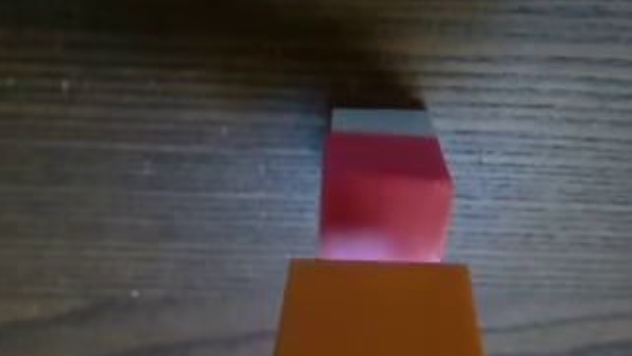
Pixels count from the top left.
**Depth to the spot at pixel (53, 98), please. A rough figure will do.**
About 17 centimeters

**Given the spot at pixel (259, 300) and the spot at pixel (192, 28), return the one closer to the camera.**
The spot at pixel (192, 28)

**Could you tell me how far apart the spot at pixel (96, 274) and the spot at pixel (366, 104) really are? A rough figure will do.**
About 10 centimeters

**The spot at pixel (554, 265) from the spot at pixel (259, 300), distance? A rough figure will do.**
About 9 centimeters

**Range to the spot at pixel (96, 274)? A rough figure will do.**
About 19 centimeters

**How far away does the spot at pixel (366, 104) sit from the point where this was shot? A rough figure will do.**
About 17 centimeters

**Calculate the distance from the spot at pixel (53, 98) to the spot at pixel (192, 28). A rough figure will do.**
About 4 centimeters

